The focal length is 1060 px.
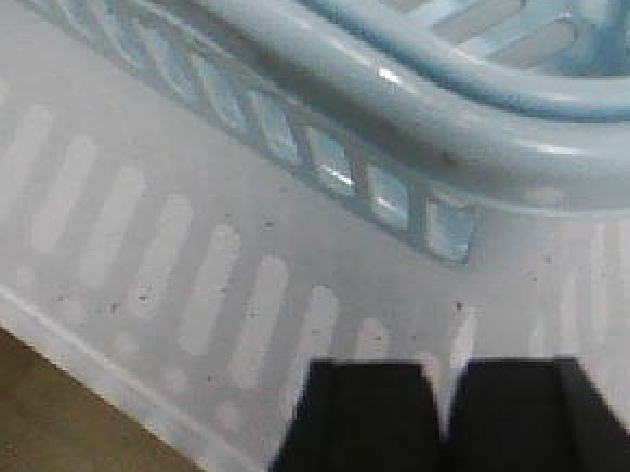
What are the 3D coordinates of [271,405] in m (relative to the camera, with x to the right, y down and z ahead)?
(-0.013, 0.052, 0.338)

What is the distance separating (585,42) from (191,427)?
18.3 centimetres

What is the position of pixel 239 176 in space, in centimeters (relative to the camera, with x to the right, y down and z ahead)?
(-2.5, -2.0, 36.1)

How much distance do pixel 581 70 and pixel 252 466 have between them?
169 millimetres

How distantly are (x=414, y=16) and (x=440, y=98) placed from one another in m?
0.213

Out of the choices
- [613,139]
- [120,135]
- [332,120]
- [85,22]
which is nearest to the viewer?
[613,139]

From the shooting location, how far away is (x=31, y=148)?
368 millimetres

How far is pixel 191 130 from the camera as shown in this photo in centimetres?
36.7

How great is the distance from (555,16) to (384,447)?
0.296m

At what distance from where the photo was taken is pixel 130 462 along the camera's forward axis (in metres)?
1.163

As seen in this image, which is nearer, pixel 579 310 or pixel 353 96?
pixel 353 96

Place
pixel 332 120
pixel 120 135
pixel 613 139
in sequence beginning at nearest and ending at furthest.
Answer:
pixel 613 139, pixel 332 120, pixel 120 135

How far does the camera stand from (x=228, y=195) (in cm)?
35.9

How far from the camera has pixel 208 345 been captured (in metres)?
0.345

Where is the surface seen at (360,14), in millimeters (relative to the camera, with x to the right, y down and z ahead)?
(7, -35, 167)

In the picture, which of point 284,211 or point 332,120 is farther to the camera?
point 284,211

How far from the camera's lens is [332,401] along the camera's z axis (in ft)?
0.344

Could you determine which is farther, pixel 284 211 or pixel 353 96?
pixel 284 211

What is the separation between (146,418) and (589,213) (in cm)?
20.4

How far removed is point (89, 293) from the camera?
1.154 ft

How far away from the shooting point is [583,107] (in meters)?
0.160

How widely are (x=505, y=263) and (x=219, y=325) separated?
0.093 metres

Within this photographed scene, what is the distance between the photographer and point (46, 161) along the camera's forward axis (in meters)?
0.366
